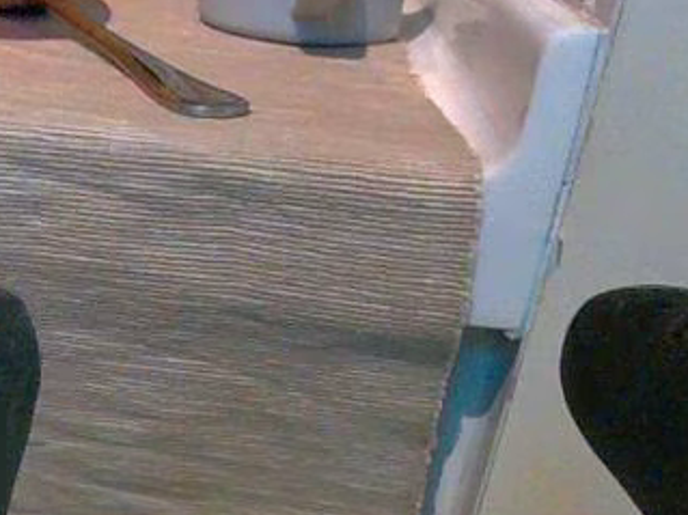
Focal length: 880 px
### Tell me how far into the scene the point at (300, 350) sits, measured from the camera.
About 198 mm

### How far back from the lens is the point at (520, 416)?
About 205 mm

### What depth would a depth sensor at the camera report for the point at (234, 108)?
About 205 mm

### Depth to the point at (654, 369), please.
About 90 mm

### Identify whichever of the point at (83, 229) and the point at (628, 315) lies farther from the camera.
The point at (83, 229)

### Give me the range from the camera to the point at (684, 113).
About 171 mm

